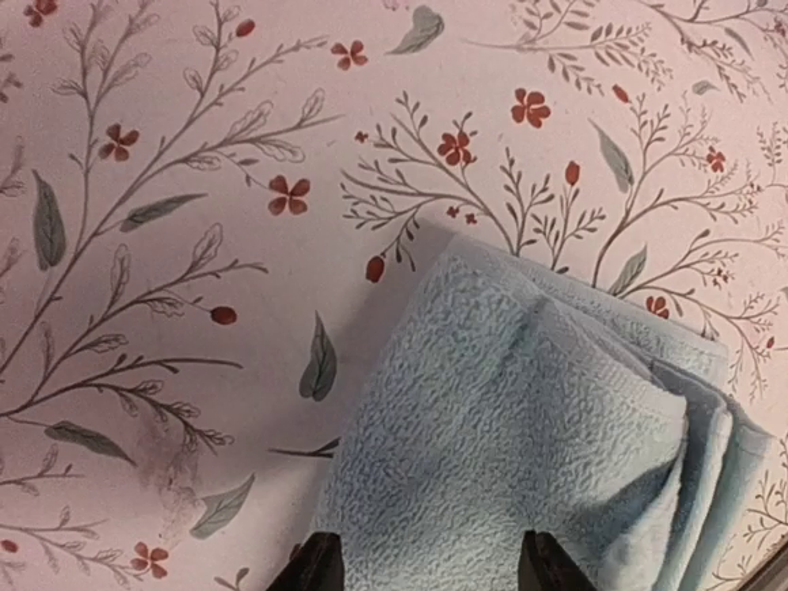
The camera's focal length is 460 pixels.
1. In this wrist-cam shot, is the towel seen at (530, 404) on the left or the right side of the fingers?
right
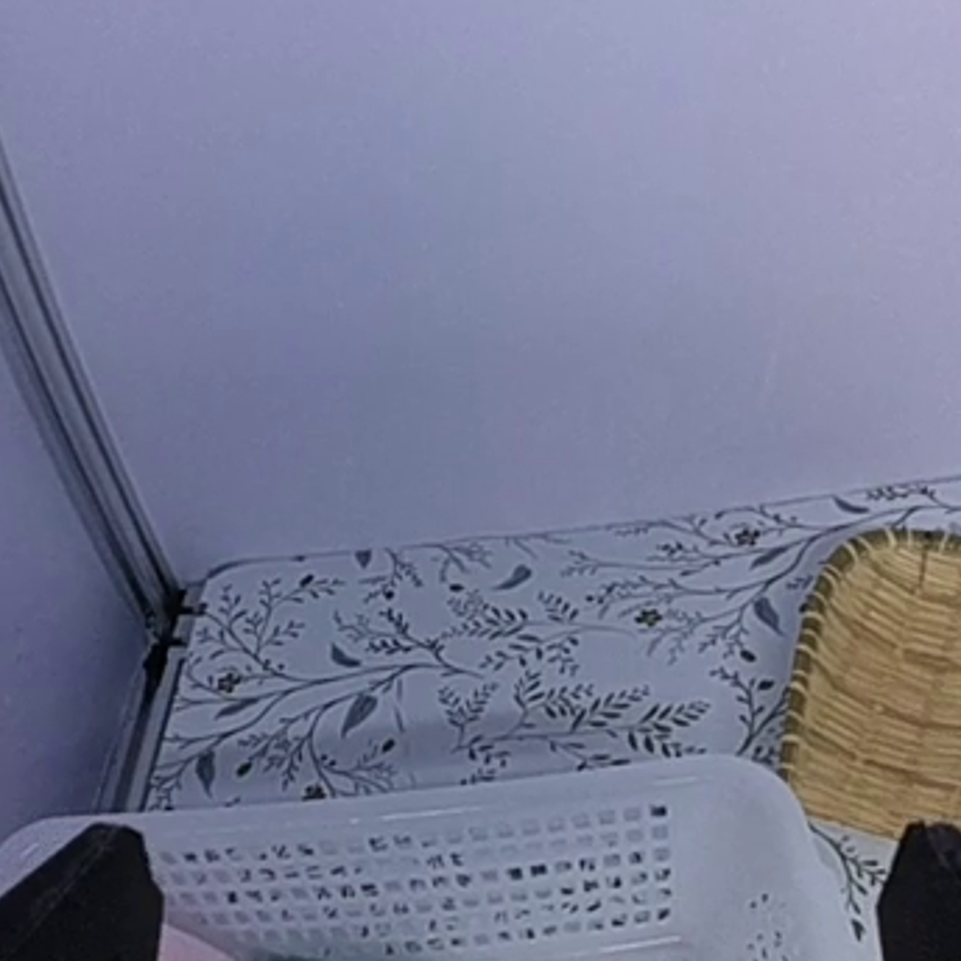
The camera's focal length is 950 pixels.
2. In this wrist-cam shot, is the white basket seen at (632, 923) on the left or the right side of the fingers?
right
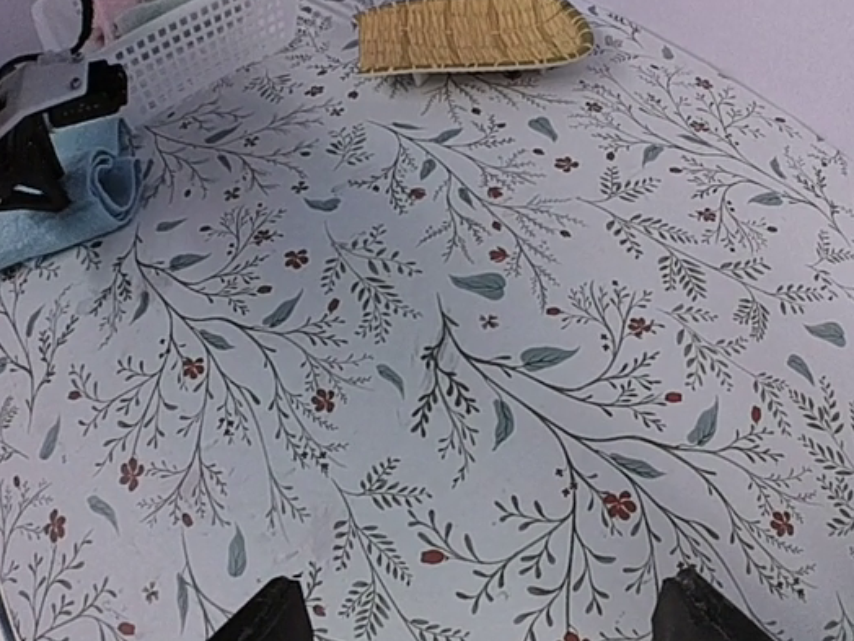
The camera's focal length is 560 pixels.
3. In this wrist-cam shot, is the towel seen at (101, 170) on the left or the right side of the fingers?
left
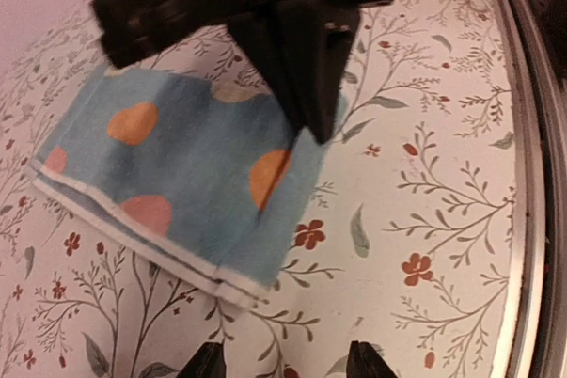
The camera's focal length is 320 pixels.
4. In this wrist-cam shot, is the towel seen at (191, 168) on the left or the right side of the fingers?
left
